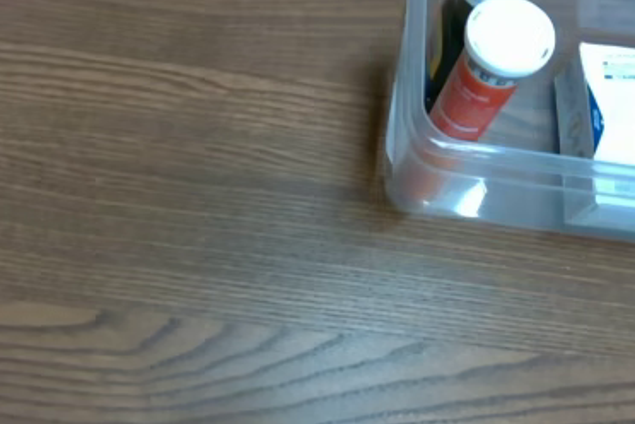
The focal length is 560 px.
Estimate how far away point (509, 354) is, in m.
0.323
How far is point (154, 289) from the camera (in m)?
0.310
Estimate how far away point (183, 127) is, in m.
0.337
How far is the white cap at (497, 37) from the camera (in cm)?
21.4
